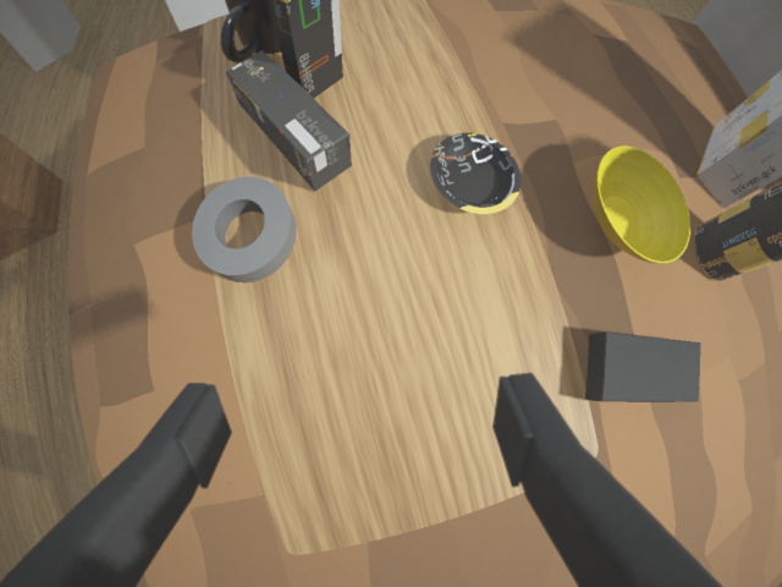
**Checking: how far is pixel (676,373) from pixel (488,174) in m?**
0.192

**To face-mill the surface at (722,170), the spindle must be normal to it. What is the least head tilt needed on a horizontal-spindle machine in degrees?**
0

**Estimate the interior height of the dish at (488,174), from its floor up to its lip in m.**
0.010

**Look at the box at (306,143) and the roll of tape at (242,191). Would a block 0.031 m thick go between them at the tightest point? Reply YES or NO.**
NO

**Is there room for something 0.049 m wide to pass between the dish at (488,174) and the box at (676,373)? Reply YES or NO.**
YES

